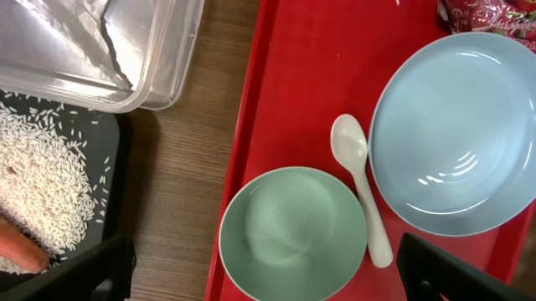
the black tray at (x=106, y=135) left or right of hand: left
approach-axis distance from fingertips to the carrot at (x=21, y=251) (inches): 3.8
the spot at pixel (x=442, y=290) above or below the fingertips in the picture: below
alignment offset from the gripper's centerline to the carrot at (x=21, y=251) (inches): left by 8.3; down by 4.2
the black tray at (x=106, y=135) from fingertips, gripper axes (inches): left by 5.6; down by 0.8; forward by 5.9
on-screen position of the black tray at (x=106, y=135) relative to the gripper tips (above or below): above
